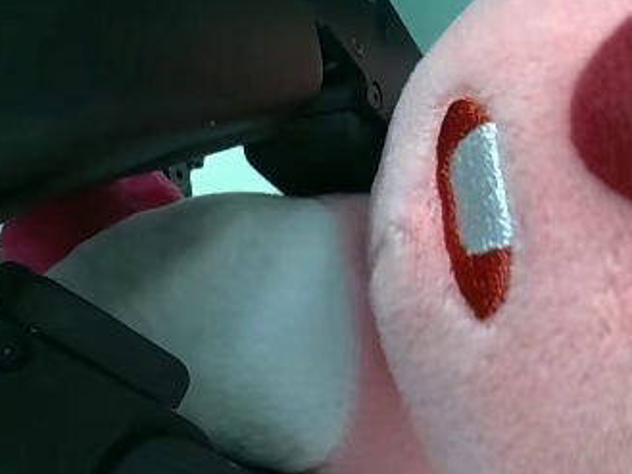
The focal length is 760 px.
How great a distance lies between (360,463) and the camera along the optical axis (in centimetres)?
9.7

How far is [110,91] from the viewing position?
7.1cm

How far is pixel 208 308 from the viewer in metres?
0.097

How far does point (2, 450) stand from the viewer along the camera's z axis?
0.079 metres

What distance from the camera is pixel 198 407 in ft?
0.313

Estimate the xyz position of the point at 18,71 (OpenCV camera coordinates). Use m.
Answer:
(-0.025, -0.014, 0.065)

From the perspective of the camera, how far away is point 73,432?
8.3 cm

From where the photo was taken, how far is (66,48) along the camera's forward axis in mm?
67

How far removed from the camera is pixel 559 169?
0.076 metres

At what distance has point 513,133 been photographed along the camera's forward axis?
80mm

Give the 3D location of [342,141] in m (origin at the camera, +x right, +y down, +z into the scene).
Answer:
(0.004, -0.015, 0.121)

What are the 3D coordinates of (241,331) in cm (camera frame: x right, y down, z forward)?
(-0.9, 1.2, 9.7)
